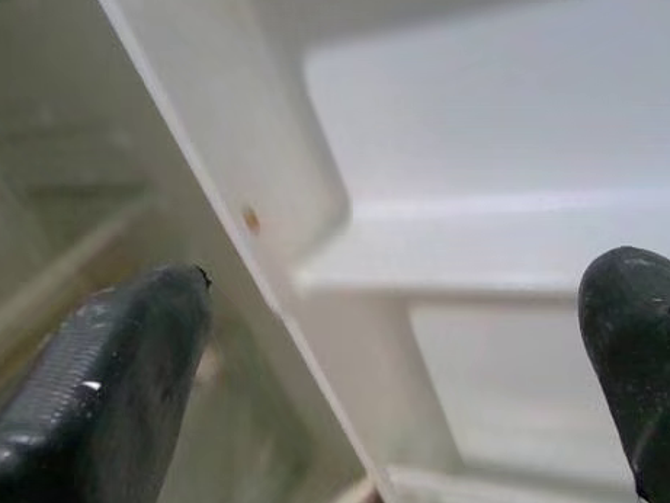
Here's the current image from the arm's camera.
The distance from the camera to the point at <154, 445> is 8 cm.
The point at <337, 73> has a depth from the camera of 38 cm.
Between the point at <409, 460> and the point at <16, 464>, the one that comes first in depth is the point at <16, 464>.
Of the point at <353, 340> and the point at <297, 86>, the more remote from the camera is the point at <353, 340>.
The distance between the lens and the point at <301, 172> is 39 cm.
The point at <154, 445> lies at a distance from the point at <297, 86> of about 33 cm.
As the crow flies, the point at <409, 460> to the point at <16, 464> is 51 cm.
